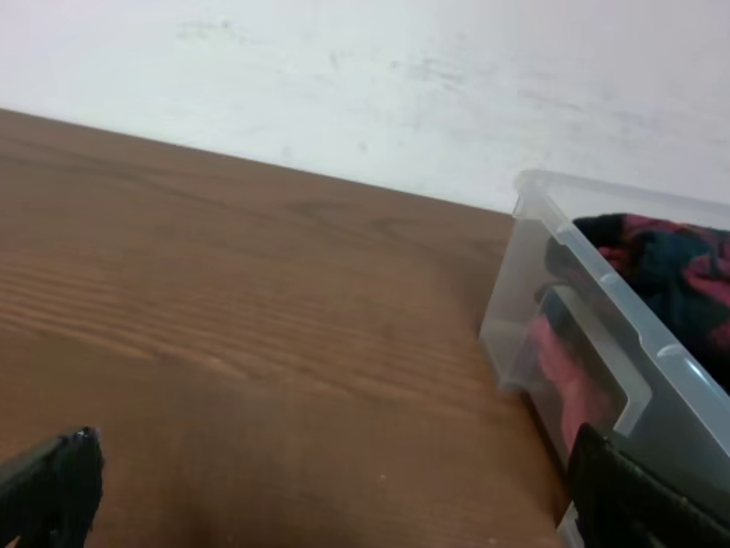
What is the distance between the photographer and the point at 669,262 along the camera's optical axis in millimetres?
258

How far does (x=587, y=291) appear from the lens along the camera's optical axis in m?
0.27

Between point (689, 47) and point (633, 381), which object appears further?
point (689, 47)

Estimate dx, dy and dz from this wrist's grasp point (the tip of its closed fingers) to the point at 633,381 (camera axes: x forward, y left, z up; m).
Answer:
(0.146, -0.134, -0.016)

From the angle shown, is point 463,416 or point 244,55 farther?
point 244,55

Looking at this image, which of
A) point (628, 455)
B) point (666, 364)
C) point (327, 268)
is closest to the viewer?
point (628, 455)

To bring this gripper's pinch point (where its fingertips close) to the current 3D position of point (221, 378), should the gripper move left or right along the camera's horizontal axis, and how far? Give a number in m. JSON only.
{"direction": "left", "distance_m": 0.084}

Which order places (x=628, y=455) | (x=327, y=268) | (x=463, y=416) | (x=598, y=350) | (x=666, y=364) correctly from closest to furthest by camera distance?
(x=628, y=455), (x=666, y=364), (x=598, y=350), (x=463, y=416), (x=327, y=268)

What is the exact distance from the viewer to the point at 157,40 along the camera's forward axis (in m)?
0.52

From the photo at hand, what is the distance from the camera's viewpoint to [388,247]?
0.50 m

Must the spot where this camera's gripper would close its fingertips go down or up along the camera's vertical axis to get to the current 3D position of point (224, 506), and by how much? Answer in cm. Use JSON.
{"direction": "down", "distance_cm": 8.4}

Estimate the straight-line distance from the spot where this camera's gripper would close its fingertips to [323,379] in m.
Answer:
0.24

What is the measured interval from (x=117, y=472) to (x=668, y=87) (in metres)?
0.62

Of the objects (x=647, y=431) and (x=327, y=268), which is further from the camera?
(x=327, y=268)

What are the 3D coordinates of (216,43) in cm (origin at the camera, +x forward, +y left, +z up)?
(52.1, 16.1, 24.9)

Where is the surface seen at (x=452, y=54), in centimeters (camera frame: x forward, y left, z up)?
(52.9, -9.1, 23.2)

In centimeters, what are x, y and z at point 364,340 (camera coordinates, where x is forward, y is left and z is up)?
(37.7, 0.2, -5.0)

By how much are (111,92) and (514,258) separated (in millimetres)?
489

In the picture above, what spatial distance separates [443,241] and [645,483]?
47.4cm

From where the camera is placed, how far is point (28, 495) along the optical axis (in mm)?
74

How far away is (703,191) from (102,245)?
2.169ft

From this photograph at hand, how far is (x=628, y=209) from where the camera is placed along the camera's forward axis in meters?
0.38

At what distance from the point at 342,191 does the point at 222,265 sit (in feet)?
0.72

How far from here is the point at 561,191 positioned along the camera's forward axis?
35.9 cm

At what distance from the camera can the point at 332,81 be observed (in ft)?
1.78

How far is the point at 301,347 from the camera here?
1.161 feet

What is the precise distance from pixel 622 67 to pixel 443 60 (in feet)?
0.62
